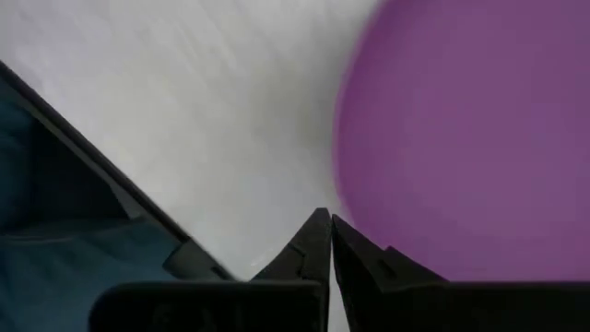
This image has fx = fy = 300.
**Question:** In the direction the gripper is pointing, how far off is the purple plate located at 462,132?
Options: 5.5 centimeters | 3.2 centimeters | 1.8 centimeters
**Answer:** 5.5 centimeters

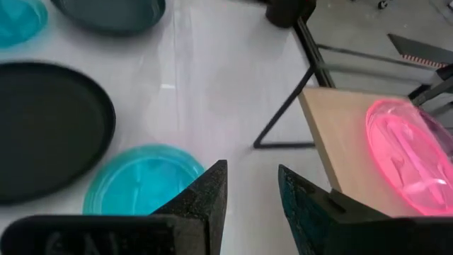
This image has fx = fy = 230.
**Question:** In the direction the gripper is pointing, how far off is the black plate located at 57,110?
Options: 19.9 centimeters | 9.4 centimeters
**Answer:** 19.9 centimeters

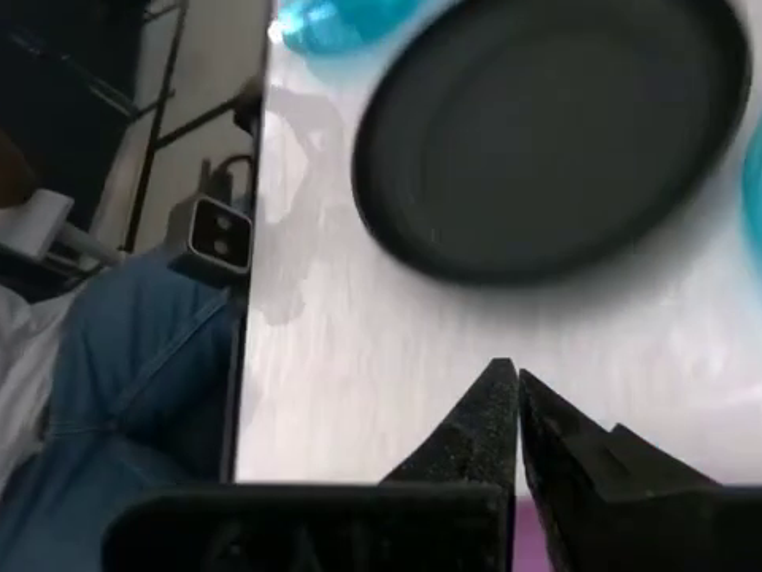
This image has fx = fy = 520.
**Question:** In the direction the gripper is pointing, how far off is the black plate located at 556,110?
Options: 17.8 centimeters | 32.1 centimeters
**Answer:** 17.8 centimeters

